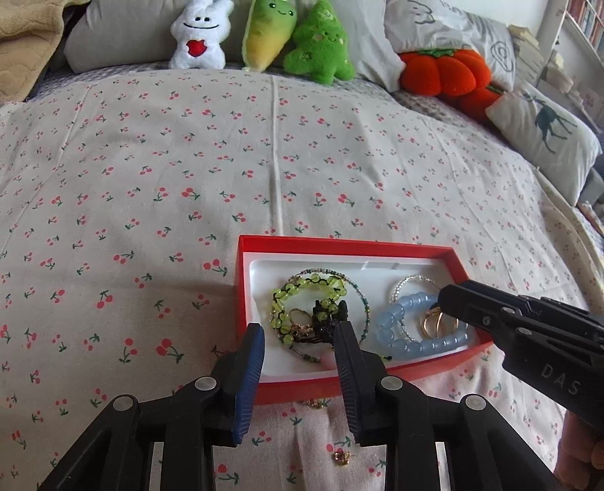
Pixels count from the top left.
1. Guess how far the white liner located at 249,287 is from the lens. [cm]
16.4 centimetres.
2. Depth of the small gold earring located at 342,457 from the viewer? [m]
It's roughly 0.146 metres from the lens.
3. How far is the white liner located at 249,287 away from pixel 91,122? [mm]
The distance is about 356 millimetres.
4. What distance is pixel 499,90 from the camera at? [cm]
I'd estimate 72.6 centimetres.
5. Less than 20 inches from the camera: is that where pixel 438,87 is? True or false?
False.
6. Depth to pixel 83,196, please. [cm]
Roughly 22.0 centimetres from the viewpoint.
